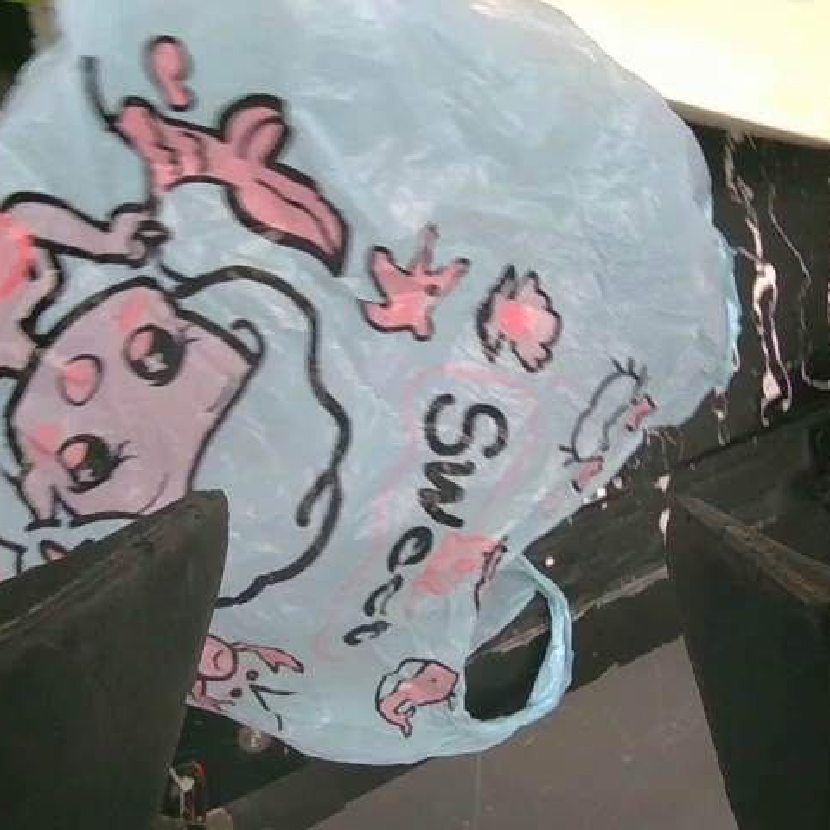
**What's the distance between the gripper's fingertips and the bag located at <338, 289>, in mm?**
149 millimetres

